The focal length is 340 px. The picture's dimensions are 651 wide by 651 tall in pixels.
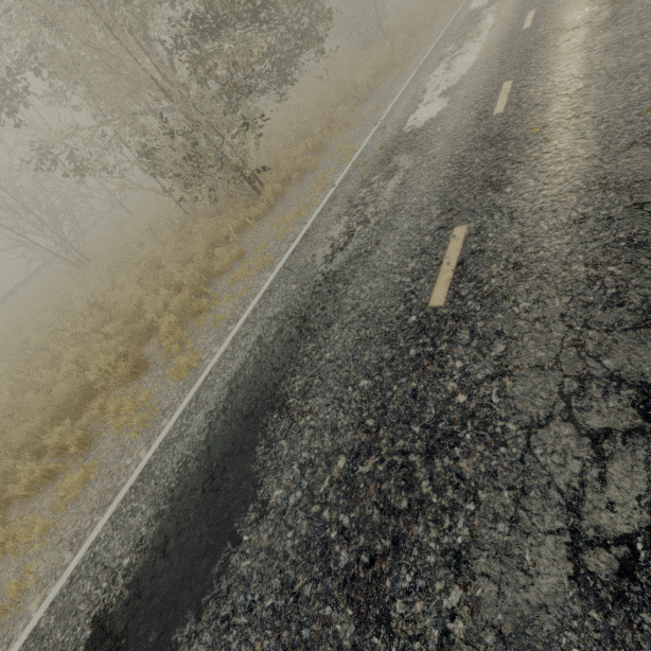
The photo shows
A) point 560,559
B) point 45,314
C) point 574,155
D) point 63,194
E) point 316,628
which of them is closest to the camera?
point 560,559

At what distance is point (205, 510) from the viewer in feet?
11.9

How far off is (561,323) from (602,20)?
26.9 feet

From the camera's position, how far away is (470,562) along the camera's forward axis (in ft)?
7.45

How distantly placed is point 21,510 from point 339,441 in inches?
249

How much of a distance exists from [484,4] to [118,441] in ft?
63.5

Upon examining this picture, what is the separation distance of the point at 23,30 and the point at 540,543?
1429 centimetres

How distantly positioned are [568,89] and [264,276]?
6386 millimetres

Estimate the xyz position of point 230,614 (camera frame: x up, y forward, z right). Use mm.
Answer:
(-2379, 2783, -783)

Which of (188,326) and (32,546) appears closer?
(32,546)

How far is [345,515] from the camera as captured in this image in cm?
286

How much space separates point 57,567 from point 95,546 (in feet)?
2.95

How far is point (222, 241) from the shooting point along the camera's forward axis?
1033 centimetres

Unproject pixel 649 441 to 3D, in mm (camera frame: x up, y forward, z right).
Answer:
(-769, 2263, 2147)

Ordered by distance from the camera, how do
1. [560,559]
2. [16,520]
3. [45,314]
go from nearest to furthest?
[560,559]
[16,520]
[45,314]

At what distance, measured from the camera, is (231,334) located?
607 centimetres

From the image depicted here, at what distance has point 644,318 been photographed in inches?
110

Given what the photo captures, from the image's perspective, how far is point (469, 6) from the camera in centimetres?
1489

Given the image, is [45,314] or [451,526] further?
[45,314]

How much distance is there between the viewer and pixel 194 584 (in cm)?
312

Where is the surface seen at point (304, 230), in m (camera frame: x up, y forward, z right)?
(2.11, 7.55, -0.46)

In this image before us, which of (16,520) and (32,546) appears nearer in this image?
(32,546)

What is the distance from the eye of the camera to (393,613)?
228 centimetres
